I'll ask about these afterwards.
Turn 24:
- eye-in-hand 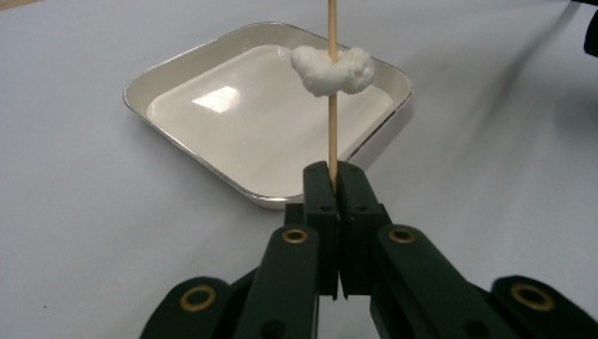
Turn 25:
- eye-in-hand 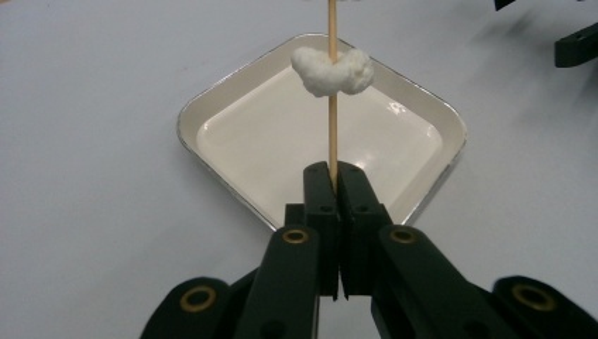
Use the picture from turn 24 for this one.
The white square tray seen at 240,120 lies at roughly 20 centimeters from the camera.
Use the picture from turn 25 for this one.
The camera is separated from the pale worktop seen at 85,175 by 19 centimeters.
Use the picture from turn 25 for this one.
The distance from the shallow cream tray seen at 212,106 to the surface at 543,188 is 23 centimeters.
